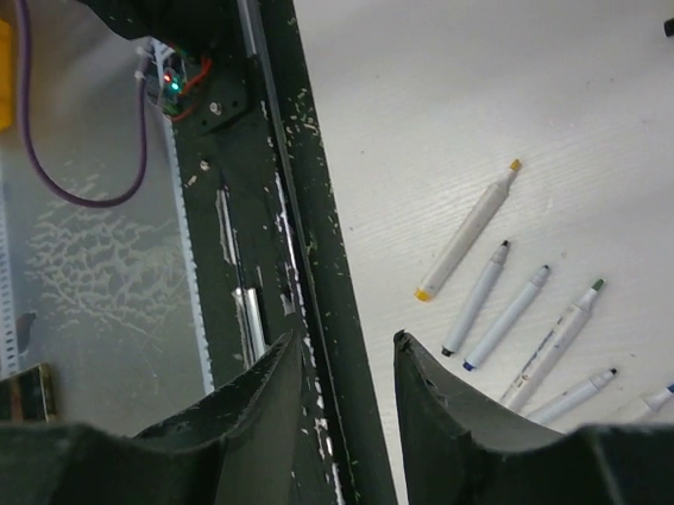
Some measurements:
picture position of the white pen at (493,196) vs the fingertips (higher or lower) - Higher
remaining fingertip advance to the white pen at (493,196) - 6.0 in
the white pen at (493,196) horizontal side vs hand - Right
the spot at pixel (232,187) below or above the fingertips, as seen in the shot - Above
